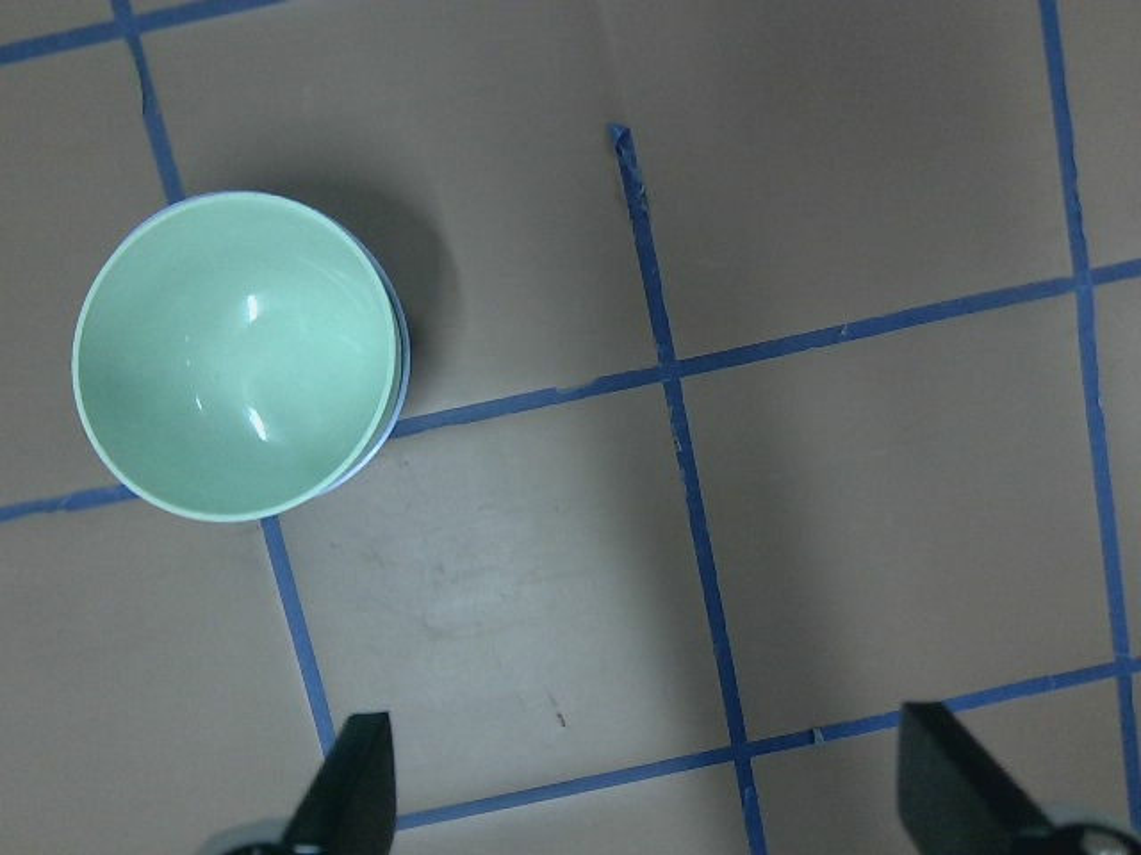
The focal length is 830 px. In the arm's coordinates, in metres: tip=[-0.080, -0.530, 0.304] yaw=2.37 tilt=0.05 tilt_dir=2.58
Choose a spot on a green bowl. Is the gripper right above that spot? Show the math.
Green bowl: pixel (239, 355)
Spot straight below the gripper: (576, 475)
Offset right in the image ≈ -0.179 m
Offset up in the image ≈ 0.072 m
Image right, in the arm's axes = (cos(yaw), sin(yaw)) = (cos(2.37), sin(2.37)) = (-0.717, 0.697)
Image up, in the arm's axes = (-sin(yaw), cos(yaw)) = (-0.697, -0.717)
Move = offset right × image right + offset up × image up = -0.179 × (-0.717, 0.697) + 0.072 × (-0.697, -0.717) = (0.078, -0.176) m
Target = tip + move = (-0.080, -0.530) + (0.078, -0.176) = (-0.002, -0.706) m
Distance to move = √(0.078² + (-0.176)²) = 0.193 m
Lined up (within 0.02 m)? 0.193 ≥ 0.02, so no
